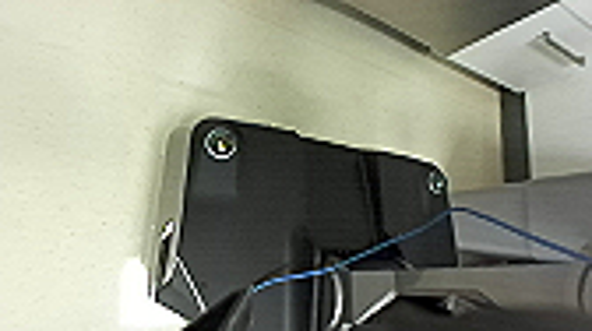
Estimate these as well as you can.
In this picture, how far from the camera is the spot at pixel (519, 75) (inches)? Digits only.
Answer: 53.1
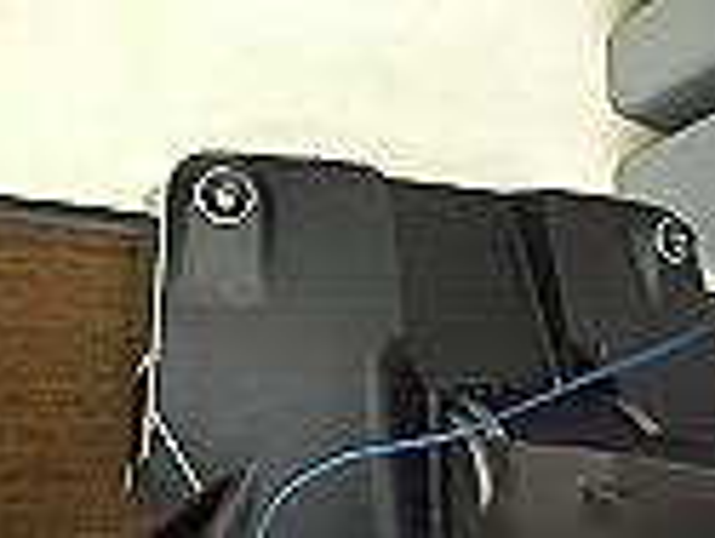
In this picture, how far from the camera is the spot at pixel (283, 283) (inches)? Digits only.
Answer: 18.7
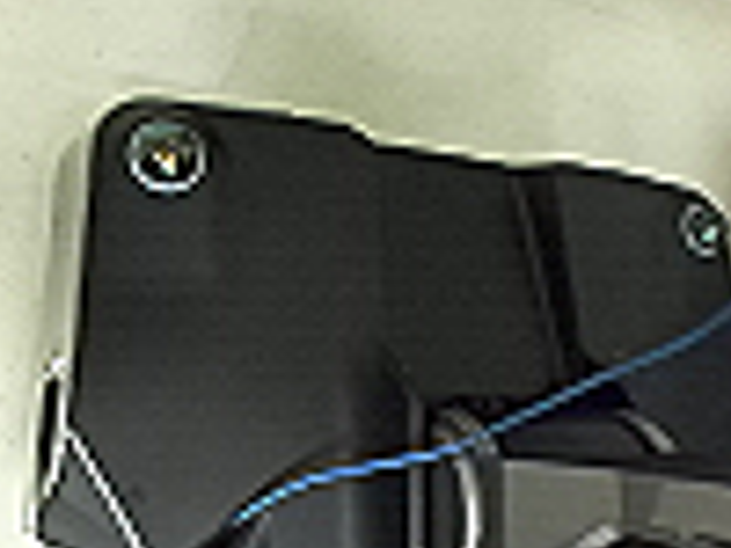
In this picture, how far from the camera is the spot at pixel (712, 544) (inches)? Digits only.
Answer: 10.5
